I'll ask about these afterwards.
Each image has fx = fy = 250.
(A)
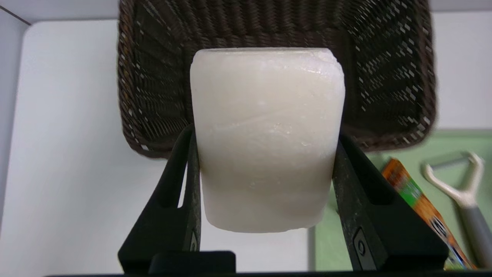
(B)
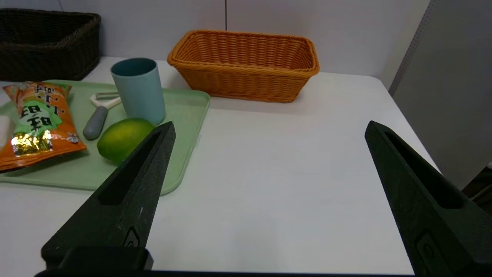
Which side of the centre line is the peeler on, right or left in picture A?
Right.
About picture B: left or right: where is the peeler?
Left.
